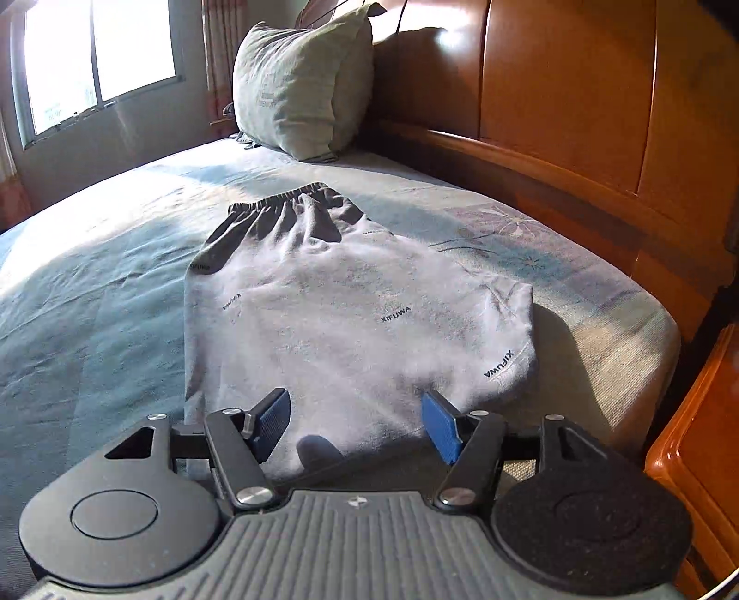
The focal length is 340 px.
> Report the point-to-point distance between the surface at (590, 183) and the surface at (632, 261). Round it.
About 9cm
> Depth to the surface at (585, 370), please. Round it.
About 17cm
> The surface at (406, 170): more than 41cm from the lens or not? (Y/N)
Y
> When you look at this photo, can you tell me which of the two, the surface at (129, 273) or the surface at (590, 183), is positioned farther away from the camera that took it?
The surface at (129, 273)
> how far the surface at (286, 285) from the surface at (129, 273)
Round it.
About 24cm
